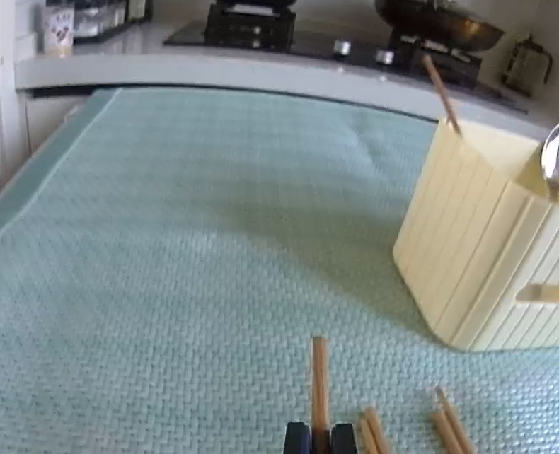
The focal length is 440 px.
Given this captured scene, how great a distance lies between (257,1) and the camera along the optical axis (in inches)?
33.32

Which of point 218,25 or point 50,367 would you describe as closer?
point 50,367

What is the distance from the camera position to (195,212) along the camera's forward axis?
37.3 cm

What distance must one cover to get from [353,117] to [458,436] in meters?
0.544

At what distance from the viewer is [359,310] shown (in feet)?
0.977

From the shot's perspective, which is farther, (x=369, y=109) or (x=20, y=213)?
(x=369, y=109)

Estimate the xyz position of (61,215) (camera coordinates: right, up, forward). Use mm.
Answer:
(-189, 18, 349)

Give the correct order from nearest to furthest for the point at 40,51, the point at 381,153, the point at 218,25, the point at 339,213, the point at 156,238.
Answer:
the point at 156,238 → the point at 339,213 → the point at 381,153 → the point at 40,51 → the point at 218,25

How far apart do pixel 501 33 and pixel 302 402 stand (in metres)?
0.984

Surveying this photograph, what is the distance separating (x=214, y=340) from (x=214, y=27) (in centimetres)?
76.8

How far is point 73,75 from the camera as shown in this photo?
2.127 feet

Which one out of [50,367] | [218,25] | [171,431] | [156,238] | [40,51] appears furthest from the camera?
[218,25]

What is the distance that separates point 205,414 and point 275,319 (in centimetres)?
8.5

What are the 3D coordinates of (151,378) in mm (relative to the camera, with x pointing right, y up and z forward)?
(-72, -81, 225)

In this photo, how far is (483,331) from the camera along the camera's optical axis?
0.262 meters

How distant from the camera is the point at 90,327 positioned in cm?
25.1

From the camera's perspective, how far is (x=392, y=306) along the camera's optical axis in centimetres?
30.6

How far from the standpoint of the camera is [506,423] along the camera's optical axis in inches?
8.78

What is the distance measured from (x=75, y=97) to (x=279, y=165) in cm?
43.7

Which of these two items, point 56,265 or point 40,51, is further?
point 40,51

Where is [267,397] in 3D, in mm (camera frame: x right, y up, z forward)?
(-8, -92, 226)

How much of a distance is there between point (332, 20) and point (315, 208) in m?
0.963

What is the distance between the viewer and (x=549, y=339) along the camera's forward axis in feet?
0.932
